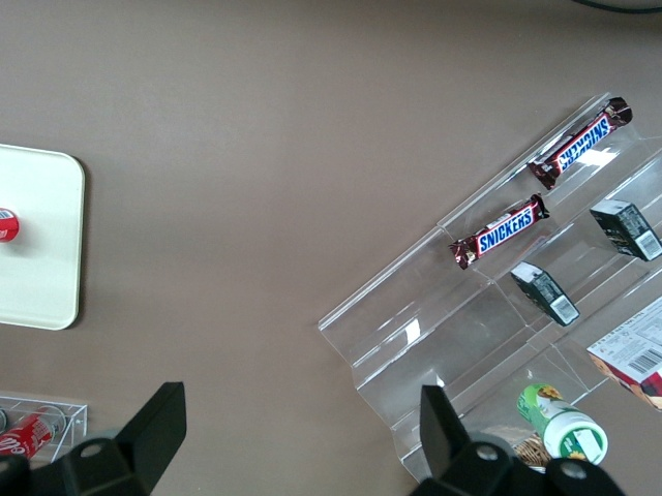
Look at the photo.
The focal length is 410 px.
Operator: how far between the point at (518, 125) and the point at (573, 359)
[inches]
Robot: 13.1 in
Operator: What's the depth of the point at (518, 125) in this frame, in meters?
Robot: 0.575 m
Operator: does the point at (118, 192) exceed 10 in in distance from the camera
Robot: yes
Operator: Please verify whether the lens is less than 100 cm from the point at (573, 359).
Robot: yes
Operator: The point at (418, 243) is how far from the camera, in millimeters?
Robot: 593 mm
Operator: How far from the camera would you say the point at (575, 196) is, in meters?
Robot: 0.568 m
